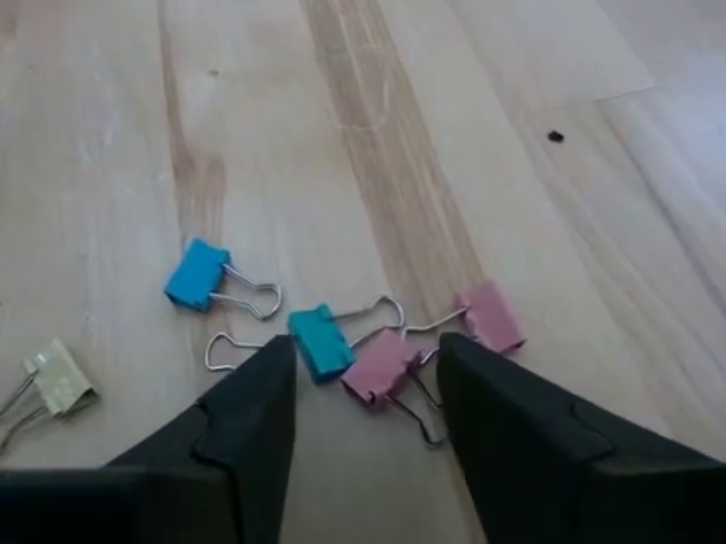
left/right + up/down from the tool axis to the blue clip seen at (198, 274)
Reply in plain English. Answer: 0.034 metres left and 0.016 metres up, then it's aligned.
How far does the pink clip seen at (377, 366) sit from the gripper fingertips? Reply in plain English. Answer: Something like 0.012 metres.
